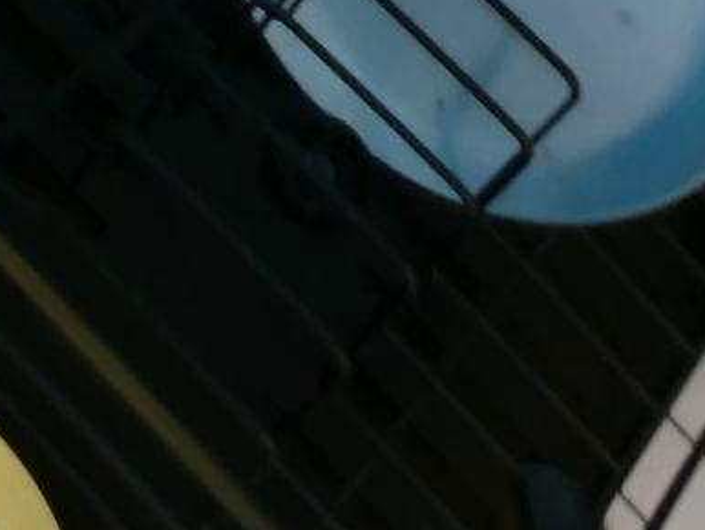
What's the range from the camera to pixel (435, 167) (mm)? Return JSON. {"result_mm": 402}
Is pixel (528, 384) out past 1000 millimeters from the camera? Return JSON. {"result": false}
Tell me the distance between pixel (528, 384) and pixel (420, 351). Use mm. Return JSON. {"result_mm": 45}
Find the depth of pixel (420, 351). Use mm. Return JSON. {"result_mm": 407}
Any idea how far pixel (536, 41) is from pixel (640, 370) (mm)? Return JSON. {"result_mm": 144}
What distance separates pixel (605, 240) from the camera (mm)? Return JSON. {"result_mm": 460}
